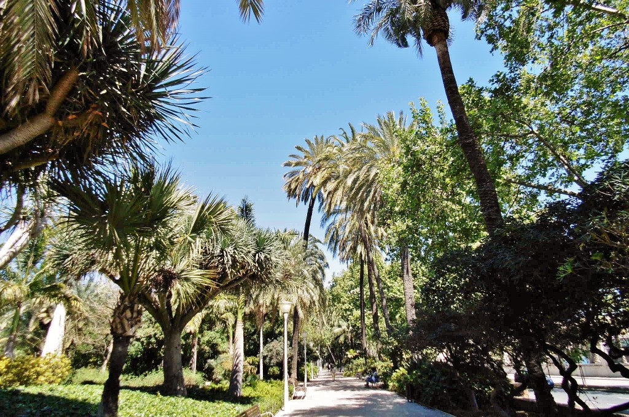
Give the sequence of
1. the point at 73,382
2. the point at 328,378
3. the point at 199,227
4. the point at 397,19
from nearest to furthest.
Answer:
the point at 199,227
the point at 397,19
the point at 73,382
the point at 328,378

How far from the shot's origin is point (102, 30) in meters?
4.91

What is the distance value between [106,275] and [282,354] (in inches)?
900

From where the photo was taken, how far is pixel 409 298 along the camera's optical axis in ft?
65.2

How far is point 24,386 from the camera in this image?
11.8m

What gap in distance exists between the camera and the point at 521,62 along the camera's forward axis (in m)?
11.2

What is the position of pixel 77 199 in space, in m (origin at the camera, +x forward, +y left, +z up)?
(5.80, 3.85, 0.14)

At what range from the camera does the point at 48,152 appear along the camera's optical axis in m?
5.53

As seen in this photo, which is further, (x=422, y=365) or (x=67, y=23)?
(x=422, y=365)

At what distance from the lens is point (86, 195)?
566cm

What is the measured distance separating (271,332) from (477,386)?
21949mm

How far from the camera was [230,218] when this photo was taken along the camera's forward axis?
1003 centimetres

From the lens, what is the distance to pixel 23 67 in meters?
3.69

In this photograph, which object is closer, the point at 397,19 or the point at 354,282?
the point at 397,19

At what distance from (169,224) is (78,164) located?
8.08ft

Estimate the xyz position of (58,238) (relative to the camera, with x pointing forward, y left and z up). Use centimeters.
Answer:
(1013, 726, -84)

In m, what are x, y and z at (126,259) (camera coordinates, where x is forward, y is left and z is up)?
(6.74, 3.55, -0.95)

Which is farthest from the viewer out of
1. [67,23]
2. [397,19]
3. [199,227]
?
[397,19]

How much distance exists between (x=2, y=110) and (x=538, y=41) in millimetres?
13439

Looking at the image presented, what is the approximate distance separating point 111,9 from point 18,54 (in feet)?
5.20

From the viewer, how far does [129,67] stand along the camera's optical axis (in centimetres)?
514

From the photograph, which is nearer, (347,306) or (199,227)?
(199,227)

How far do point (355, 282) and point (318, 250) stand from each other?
1624 cm
